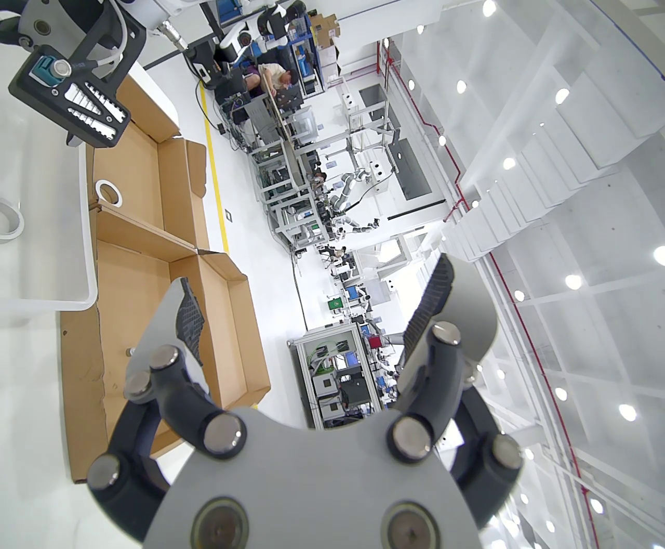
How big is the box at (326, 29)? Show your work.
Physical size: about 40.5 cm
Edges: (312, 33), (339, 27)
Apparent size = sqrt((339 - 312)^2 + (33 - 27)^2) = 28 px
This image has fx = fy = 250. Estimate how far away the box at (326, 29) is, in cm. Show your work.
Distance = focal length * physical size / apparent size = 250 * 40.5 / 28 = 361.6 cm
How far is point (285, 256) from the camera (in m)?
4.147
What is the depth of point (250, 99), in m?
3.386
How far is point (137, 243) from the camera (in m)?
0.420
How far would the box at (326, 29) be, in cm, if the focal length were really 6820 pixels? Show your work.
Distance = focal length * physical size / apparent size = 6820 * 40.5 / 28 = 9864.6 cm
